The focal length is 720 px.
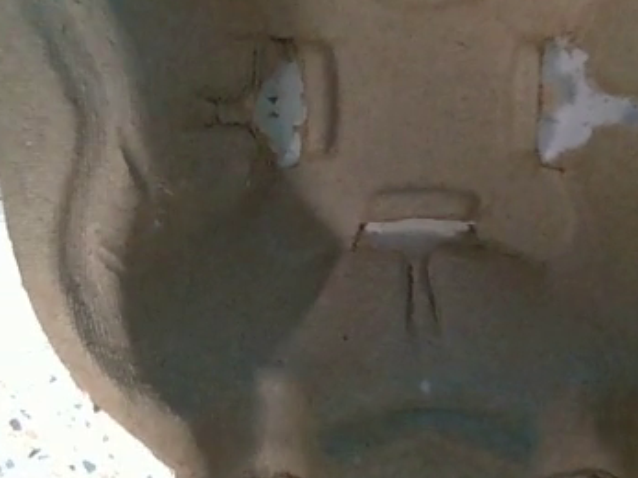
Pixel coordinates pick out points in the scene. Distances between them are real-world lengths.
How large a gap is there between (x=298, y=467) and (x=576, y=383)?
0.125 feet

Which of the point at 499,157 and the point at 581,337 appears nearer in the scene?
the point at 581,337

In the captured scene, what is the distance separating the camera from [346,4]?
0.13 metres

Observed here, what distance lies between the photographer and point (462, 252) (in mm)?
125

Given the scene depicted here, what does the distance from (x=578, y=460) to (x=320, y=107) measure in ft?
0.24

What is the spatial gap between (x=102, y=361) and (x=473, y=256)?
0.06m

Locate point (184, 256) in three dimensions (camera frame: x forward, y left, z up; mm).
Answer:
(106, 19, -3)

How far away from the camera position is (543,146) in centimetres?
12.7

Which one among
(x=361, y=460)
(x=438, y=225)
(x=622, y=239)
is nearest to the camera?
(x=361, y=460)

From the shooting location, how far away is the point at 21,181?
92mm

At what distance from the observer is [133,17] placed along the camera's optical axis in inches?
3.72

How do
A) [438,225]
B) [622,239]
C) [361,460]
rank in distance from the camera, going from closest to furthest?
[361,460]
[622,239]
[438,225]

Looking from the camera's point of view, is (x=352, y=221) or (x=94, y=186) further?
(x=352, y=221)

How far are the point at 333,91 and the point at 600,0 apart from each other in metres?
0.05

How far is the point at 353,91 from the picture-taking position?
0.424 ft

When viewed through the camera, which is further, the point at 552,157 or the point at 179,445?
the point at 552,157

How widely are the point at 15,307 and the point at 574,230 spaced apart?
106mm

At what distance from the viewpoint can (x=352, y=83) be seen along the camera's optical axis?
0.423 feet

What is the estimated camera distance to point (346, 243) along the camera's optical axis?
131 millimetres

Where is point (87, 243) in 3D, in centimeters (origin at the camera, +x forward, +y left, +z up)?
(9.4, 2.9, -0.1)

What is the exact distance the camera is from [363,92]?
5.08 inches

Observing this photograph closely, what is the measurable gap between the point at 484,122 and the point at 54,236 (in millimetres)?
74

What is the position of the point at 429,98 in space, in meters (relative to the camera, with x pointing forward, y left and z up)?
(0.128, -0.020, 0.025)
